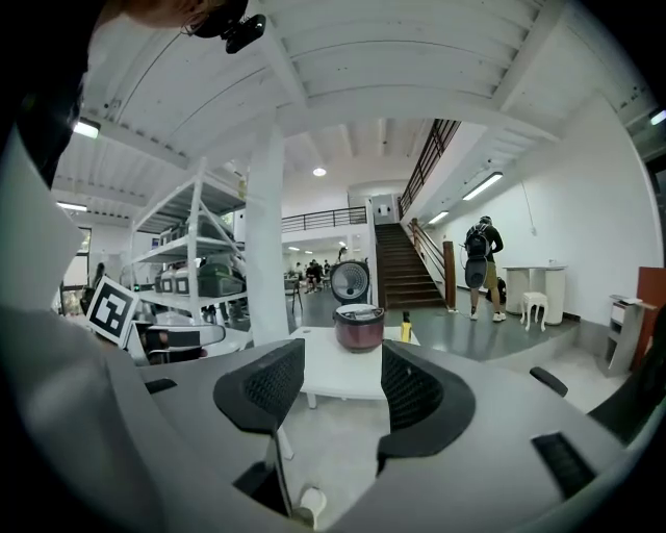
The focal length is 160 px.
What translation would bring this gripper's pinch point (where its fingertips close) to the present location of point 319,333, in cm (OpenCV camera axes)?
(-13.2, 39.3, 86.0)

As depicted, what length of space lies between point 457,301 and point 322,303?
321.3cm

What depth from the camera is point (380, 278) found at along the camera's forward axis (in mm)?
2881

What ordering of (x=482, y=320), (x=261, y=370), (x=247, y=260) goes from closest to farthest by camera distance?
(x=261, y=370) < (x=247, y=260) < (x=482, y=320)

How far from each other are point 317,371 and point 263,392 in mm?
656

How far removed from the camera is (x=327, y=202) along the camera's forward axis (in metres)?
6.406

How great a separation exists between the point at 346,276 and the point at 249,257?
79.4 cm

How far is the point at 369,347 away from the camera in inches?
25.96

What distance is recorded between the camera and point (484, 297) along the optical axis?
2.842 meters

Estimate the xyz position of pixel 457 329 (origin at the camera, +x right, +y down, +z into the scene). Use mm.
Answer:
(1609, 892, 1792)

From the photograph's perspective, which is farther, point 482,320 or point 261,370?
point 482,320

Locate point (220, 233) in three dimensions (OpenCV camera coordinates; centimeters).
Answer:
(-88.9, -23.2, 96.9)

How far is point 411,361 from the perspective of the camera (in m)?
0.072

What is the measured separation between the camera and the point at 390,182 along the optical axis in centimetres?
594.5

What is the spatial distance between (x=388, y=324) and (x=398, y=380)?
8.189 feet

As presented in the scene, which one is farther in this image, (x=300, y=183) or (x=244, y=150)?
(x=300, y=183)

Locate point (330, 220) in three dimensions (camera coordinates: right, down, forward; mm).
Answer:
(-471, -1949, 6588)

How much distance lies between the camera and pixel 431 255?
358.3 cm

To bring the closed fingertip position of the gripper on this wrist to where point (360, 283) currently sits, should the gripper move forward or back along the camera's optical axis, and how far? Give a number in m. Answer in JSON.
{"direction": "forward", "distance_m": 0.900}

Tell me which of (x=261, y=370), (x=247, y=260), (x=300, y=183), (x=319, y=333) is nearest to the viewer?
(x=261, y=370)

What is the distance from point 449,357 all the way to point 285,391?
0.325ft

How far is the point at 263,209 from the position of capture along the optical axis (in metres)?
1.130

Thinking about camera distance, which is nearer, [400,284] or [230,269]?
[230,269]

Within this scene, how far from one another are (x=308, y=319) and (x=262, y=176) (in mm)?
2504

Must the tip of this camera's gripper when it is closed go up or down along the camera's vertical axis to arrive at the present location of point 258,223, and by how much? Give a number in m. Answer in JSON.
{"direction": "up", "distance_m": 0.387}

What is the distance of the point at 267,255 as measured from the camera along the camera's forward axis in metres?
1.166

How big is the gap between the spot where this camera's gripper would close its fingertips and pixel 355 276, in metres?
0.898
